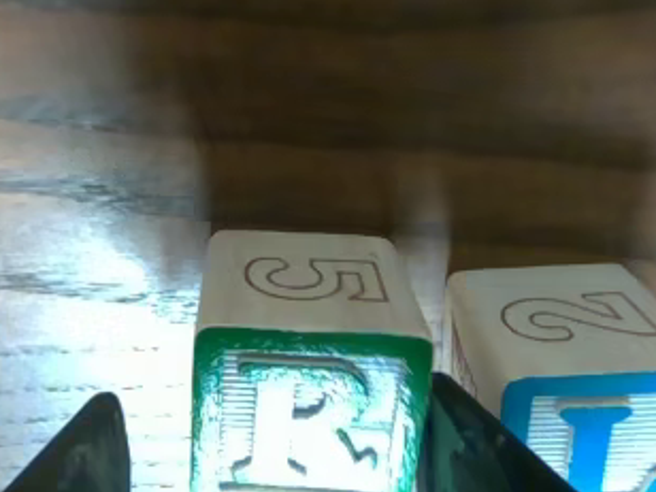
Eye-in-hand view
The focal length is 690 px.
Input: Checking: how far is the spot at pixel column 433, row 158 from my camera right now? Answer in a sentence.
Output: By my estimate, the spot at pixel column 433, row 158 is 4.3 in from the camera.
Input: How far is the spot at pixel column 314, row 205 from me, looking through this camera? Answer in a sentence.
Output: The spot at pixel column 314, row 205 appears at a camera distance of 4.4 in.
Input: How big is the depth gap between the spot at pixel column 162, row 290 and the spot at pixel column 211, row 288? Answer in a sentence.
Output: The spot at pixel column 162, row 290 sits deeper in the scene than the spot at pixel column 211, row 288, by 0.8 in.
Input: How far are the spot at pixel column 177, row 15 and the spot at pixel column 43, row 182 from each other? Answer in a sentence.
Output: The spot at pixel column 177, row 15 and the spot at pixel column 43, row 182 sit about 1.3 in from each other.
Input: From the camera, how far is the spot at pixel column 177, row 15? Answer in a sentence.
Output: Looking through the camera, the spot at pixel column 177, row 15 is about 3.8 in away.
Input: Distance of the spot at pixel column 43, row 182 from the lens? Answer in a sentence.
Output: From where the picture was taken, the spot at pixel column 43, row 182 is about 4.2 in away.
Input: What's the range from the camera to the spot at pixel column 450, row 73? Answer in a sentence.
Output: The camera sees the spot at pixel column 450, row 73 at a depth of 4.1 in.
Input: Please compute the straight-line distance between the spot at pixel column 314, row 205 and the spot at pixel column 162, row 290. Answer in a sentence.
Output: From the spot at pixel column 314, row 205 to the spot at pixel column 162, row 290 it is 1.2 in.
